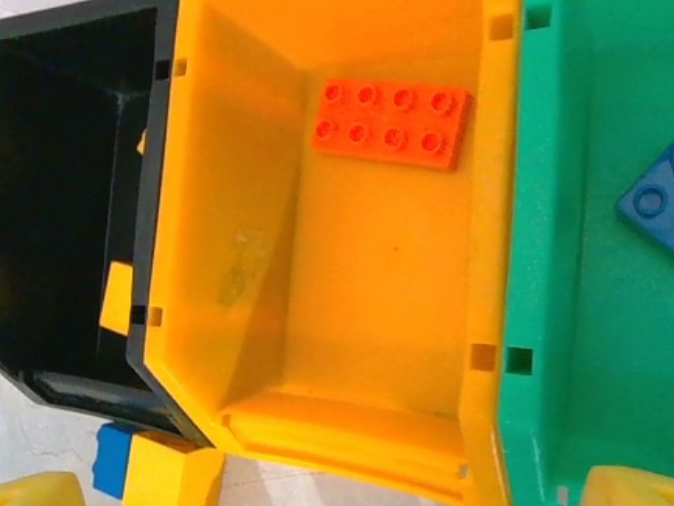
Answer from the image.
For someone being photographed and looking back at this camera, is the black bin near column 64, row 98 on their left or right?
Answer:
right
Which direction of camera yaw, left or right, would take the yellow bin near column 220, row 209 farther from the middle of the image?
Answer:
right
